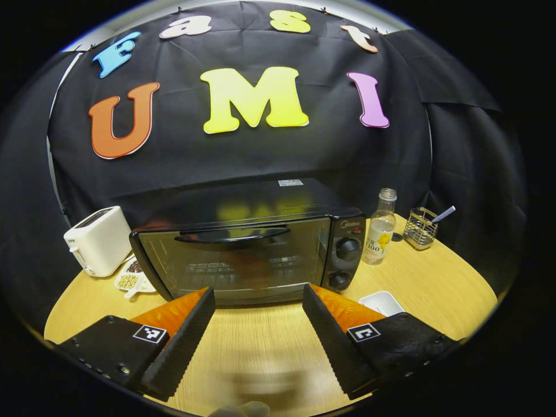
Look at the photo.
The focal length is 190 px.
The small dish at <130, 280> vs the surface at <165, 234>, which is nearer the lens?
the surface at <165, 234>
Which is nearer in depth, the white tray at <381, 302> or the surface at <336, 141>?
the white tray at <381, 302>
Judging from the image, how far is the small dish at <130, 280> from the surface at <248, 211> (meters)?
0.352 meters
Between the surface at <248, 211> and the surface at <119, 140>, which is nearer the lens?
the surface at <248, 211>
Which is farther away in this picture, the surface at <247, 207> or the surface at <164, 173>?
the surface at <164, 173>
